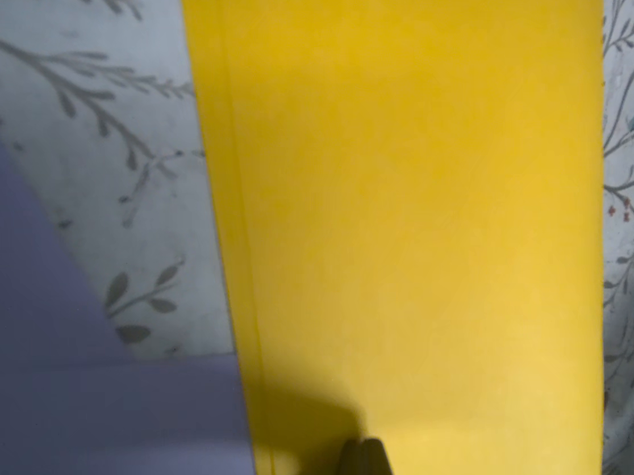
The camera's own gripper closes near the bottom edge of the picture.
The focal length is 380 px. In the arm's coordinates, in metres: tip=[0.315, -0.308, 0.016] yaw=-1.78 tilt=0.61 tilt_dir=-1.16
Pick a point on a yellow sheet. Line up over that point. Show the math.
Yellow sheet: at (395, 49)
Where the gripper would land: (353, 450)
Gap right in the image ≈ 0.008 m
Gap up in the image ≈ 0.090 m
Image right, in the arm's axes = (cos(yaw), sin(yaw)) = (cos(-1.78), sin(-1.78)) = (-0.208, -0.978)
Image up, in the arm's axes = (-sin(yaw), cos(yaw)) = (0.978, -0.208)
Move = gap right * image right + gap up * image up = 0.008 * (-0.208, -0.978) + 0.090 * (0.978, -0.208) = (0.086, -0.027) m
Goal = tip + move = (0.315, -0.308) + (0.086, -0.027) = (0.401, -0.335) m
Length of the move = sqrt(0.086^2 + (-0.027)^2) = 0.090 m
Lined up before moving (within 0.02 m)? 0.090 >= 0.02, so no
